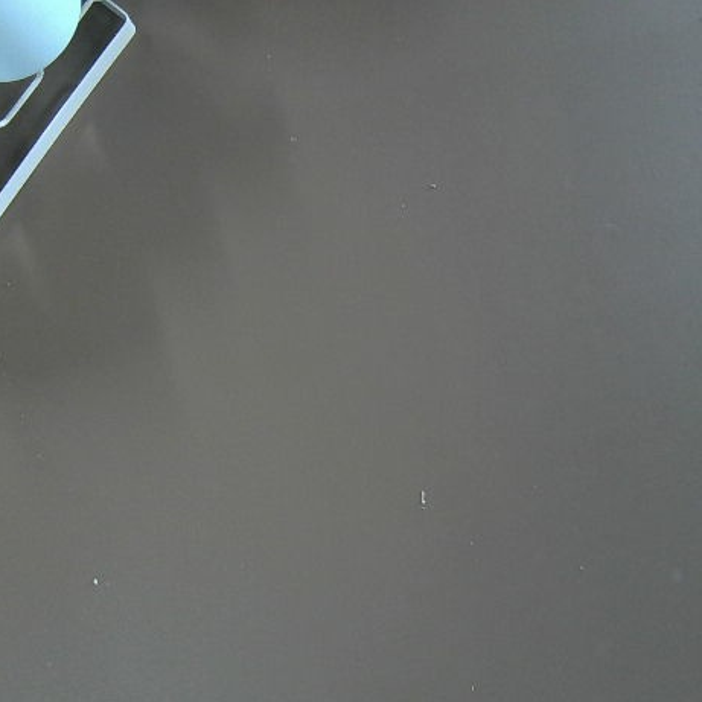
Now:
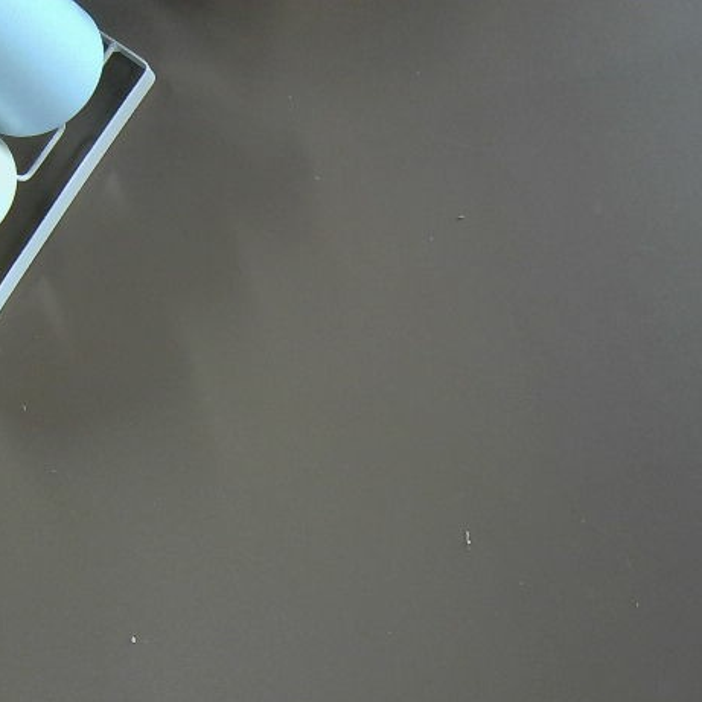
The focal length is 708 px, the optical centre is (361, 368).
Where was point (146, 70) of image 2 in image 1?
[127, 22]
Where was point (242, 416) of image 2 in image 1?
[210, 371]
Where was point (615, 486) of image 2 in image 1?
[568, 454]
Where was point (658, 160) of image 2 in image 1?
[628, 140]
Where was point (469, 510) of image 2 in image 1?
[426, 472]
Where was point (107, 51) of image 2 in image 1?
[87, 1]
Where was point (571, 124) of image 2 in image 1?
[546, 99]
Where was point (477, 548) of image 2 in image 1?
[432, 508]
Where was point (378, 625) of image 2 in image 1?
[333, 577]
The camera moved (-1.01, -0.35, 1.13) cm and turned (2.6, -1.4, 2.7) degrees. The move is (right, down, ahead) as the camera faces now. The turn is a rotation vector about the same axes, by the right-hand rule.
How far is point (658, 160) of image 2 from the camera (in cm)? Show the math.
In image 1: (628, 140)
Lens distortion: small
Corrected for the turn = (628, 140) rotated by (-2.6, 1.4, -2.7) degrees = (634, 160)
Disparity in x = 634 − 658 = -24 px
Pixels from centre = 634 − 361 = 273 px
Depth = (focal length × move right − pixels from centre × move ahead) / disparity = (708 × (-1.01) − 273 × 1.13) / (-24) = (-715.08 − 308.49) / (-24) = -1023.57 / (-24) = 42.6 cm
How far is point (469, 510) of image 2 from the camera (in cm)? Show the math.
In image 1: (426, 472)
Lens distortion: small
Corrected for the turn = (426, 472) rotated by (-2.6, 1.4, -2.7) degrees = (450, 502)
Disparity in x = 450 − 469 = -19 px
Pixels from centre = 450 − 361 = 89 px
Depth = (focal length × move right − pixels from centre × move ahead) / disparity = (708 × (-1.01) − 89 × 1.13) / (-19) = (-715.08 − 100.57) / (-19) = -815.65 / (-19) = 42.9 cm
